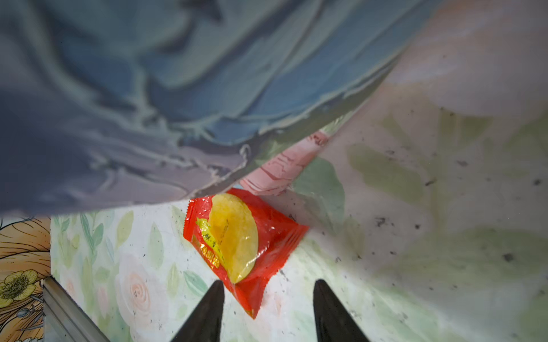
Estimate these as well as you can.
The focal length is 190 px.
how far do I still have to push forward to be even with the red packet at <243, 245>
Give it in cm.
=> 3.3 cm
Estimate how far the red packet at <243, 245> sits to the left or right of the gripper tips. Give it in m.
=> left by 0.018 m
